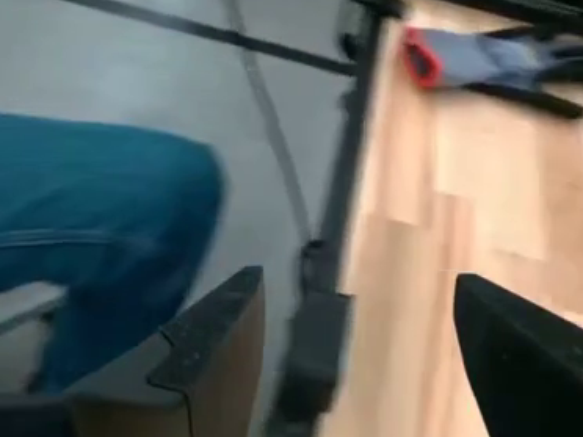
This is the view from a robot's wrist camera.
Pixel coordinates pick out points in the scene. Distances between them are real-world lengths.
Kindly provide the distance between pixel (163, 13) and pixel (508, 199).
Answer: 158.7 cm
What is the Euclidean distance between pixel (83, 282) and pixel (146, 121)?
Answer: 97.8 cm
Is the distance from the camera to pixel (488, 285) smaller than the distance from the camera to pixel (163, 13)?
Answer: Yes
Does pixel (201, 74) sit beyond the 200 cm mark from the camera?
Answer: No
